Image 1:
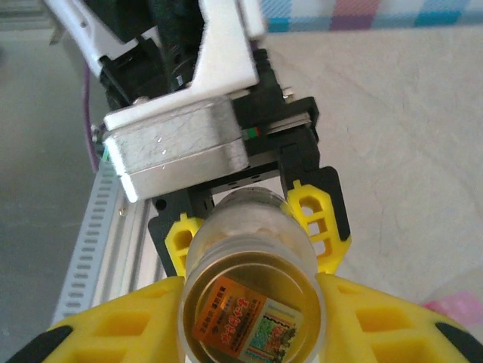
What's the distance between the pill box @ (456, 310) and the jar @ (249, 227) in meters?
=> Roughly 0.351 m in a straight line.
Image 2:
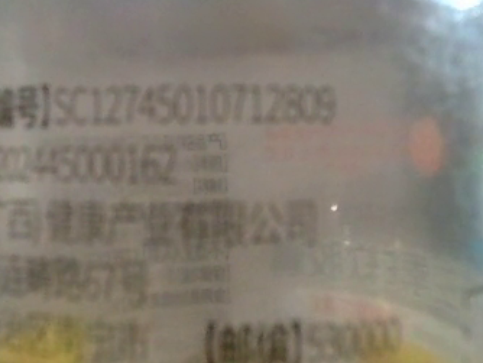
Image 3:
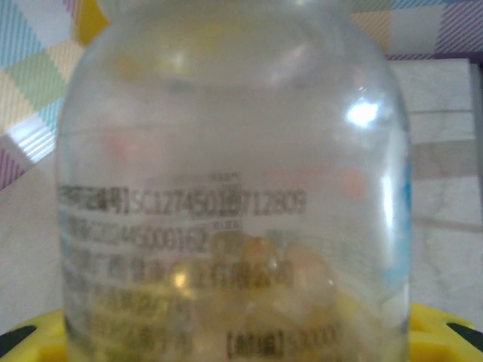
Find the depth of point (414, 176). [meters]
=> I'd estimate 0.350 m.
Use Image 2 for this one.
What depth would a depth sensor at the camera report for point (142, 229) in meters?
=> It's roughly 0.053 m from the lens.
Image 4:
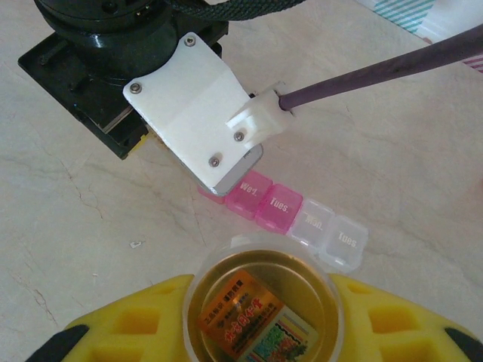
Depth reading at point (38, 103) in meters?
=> Roughly 0.303 m.
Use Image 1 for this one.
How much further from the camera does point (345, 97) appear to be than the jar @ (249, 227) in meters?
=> Roughly 0.389 m farther from the camera.
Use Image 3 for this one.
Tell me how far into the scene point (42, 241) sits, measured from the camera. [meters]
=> 0.407 m, roughly.
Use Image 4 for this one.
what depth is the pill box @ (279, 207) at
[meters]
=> Looks like 0.244 m.
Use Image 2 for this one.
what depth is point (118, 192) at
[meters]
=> Maybe 0.053 m.
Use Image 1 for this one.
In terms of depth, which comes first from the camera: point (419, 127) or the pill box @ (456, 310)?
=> the pill box @ (456, 310)
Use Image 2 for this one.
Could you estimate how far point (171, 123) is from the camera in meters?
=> About 0.052 m.
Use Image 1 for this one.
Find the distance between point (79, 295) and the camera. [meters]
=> Maybe 0.350 m.
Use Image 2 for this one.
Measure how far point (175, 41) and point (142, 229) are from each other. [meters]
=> Approximately 0.018 m.
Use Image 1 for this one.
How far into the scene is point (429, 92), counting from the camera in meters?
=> Around 0.473 m.
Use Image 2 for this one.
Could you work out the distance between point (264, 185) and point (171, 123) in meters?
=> roughly 0.010 m
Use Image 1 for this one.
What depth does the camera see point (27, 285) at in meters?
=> The depth is 0.359 m.
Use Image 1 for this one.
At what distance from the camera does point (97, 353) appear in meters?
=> I'd say 0.057 m.
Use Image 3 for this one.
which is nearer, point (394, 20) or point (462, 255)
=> Pretty sure it's point (462, 255).
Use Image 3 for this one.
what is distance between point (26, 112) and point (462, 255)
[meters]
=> About 0.701 m apart.
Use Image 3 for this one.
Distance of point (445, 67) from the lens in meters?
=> Its depth is about 0.520 m.
